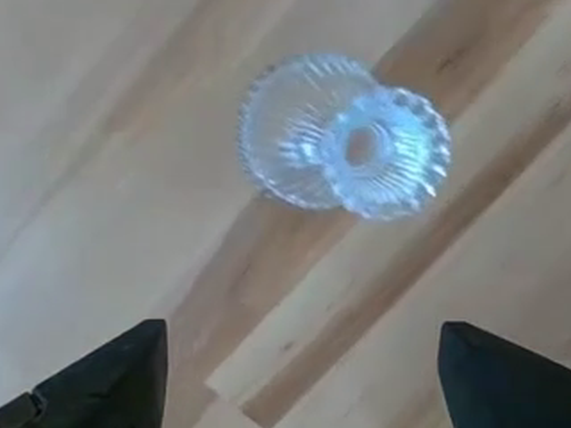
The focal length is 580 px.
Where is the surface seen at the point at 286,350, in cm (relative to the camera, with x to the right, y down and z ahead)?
(0.0, 6.8, 28.3)

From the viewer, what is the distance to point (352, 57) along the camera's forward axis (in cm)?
26.0

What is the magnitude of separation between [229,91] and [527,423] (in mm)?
201

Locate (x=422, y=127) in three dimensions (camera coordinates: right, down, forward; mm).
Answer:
(41, -26, 181)

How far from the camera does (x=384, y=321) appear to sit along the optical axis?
0.29 meters

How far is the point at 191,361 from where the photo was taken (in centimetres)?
27.5

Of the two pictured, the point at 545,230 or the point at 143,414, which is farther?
the point at 545,230

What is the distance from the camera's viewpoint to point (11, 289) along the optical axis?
0.25 metres

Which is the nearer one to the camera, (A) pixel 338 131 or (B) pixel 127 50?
(A) pixel 338 131

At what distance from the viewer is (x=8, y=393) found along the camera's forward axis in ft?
0.85

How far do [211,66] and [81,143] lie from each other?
64mm

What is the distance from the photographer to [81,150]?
0.805 ft

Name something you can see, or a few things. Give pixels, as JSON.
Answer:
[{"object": "clear glass candle stick holder", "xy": [343, 134]}]

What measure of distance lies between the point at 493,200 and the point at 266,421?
0.16 meters

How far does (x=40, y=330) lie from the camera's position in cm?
25.7

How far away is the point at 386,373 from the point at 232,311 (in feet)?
0.29

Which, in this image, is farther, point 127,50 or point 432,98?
point 432,98

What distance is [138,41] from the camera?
0.792 feet
